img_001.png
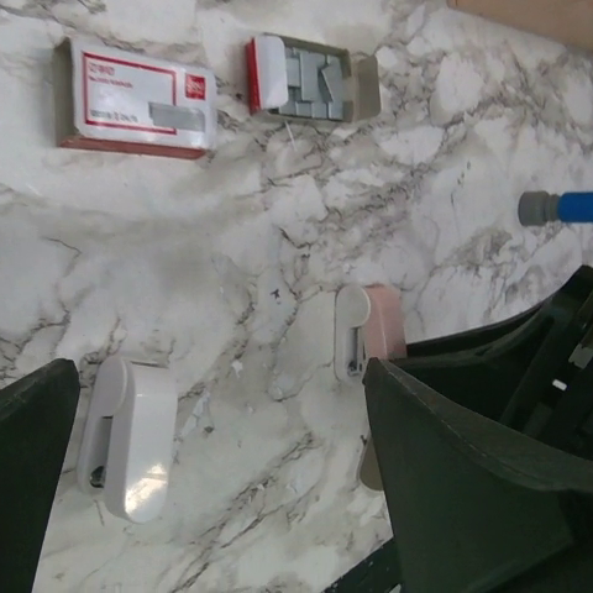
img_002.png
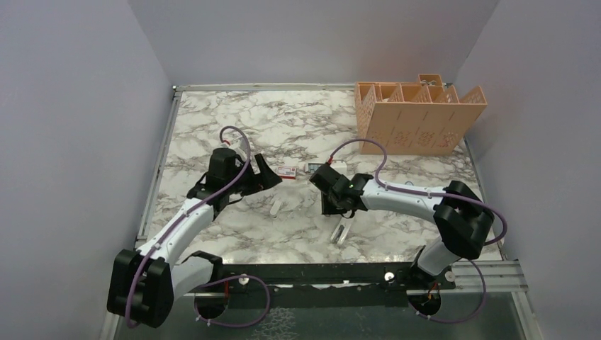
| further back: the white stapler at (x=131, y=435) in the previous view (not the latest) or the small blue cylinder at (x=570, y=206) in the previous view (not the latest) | the small blue cylinder |
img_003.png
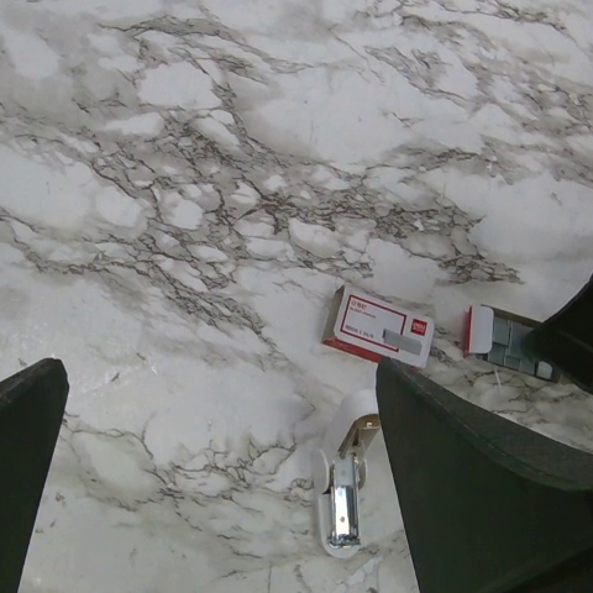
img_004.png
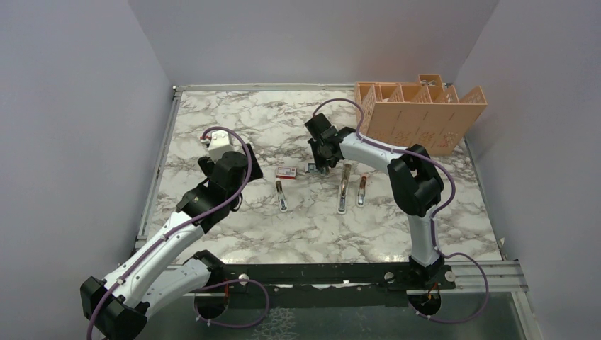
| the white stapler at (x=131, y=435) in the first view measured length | 0.062 meters |
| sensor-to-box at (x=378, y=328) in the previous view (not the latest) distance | 0.352 meters |
